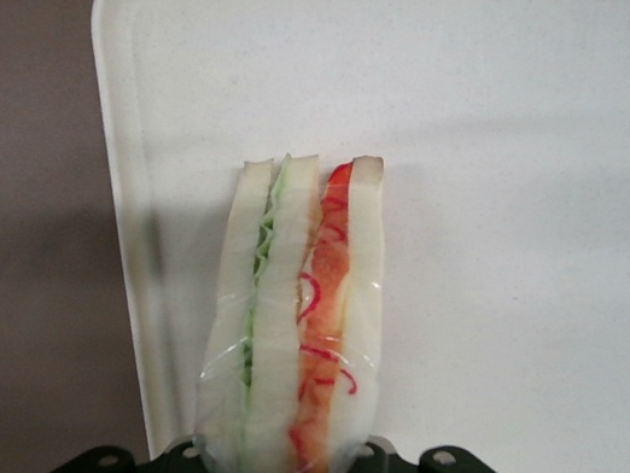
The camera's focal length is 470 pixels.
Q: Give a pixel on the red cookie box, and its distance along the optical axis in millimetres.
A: not found
Q: what is distance of the sandwich to the camera
Give it in millimetres.
A: roughly 126 mm
